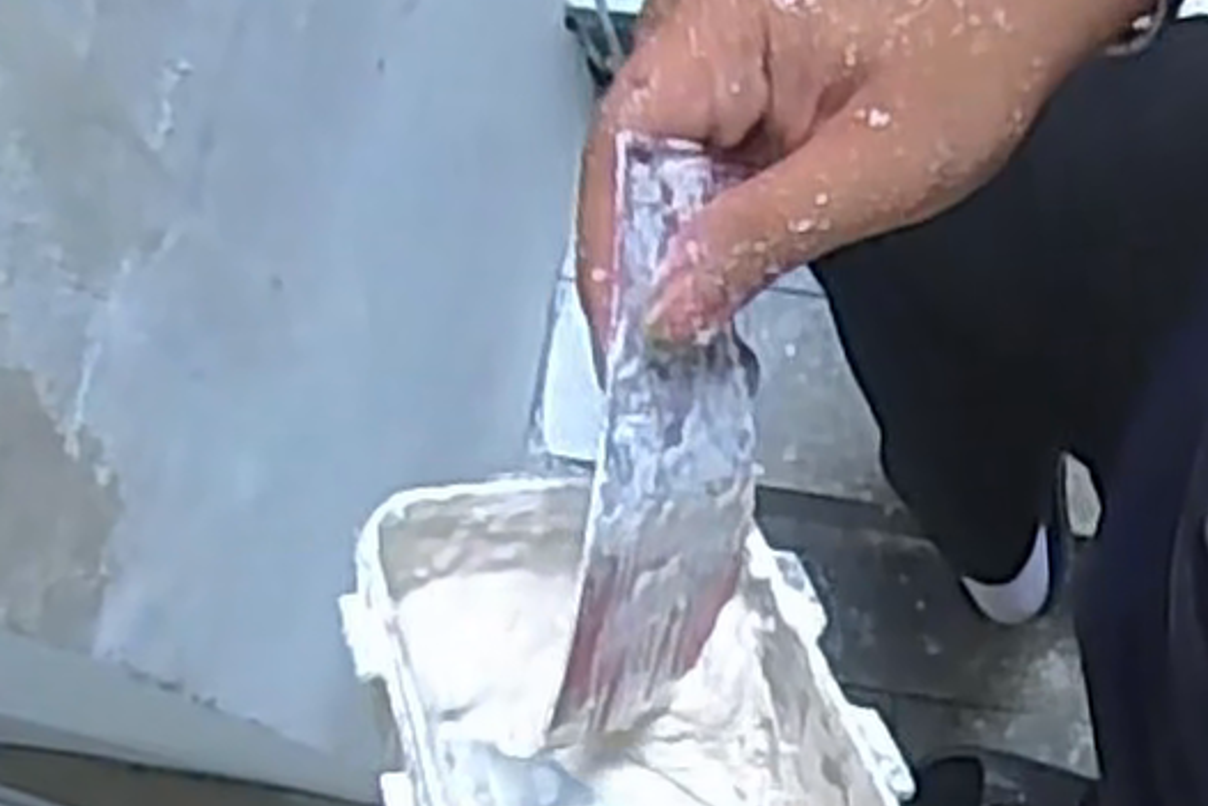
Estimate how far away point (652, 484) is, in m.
0.36
